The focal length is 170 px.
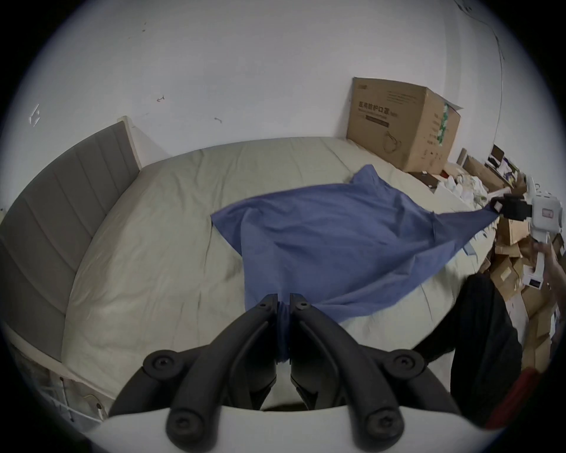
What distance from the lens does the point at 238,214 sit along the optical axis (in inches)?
15.88

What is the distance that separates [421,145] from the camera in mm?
625

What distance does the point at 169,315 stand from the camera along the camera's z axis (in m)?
0.235

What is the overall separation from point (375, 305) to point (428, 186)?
2.626ft

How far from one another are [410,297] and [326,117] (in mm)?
1190

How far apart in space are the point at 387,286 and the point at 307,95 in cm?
114.5

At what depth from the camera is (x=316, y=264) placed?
0.311 meters

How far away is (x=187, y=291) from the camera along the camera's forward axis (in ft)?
0.903

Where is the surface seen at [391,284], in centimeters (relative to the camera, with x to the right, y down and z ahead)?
(19.6, 10.4, 25.3)

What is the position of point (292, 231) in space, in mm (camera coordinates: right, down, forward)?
(20, 10, 370)

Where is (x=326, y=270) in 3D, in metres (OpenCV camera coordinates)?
(0.082, 0.081, 0.301)

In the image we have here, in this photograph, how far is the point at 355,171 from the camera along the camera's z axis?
65.8 centimetres

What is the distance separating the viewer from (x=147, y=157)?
0.801m

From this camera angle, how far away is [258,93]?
792mm

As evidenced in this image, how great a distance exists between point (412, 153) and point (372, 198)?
0.535 metres

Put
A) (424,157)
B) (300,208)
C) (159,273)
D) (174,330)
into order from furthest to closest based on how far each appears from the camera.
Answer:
(424,157), (300,208), (159,273), (174,330)

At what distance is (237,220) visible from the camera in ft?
1.294

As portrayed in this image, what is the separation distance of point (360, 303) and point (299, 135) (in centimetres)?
112.9

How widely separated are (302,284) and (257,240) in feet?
0.417

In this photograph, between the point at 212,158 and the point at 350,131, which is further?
the point at 350,131

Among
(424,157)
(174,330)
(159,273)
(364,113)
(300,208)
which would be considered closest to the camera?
(174,330)

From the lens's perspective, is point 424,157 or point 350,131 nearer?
point 424,157
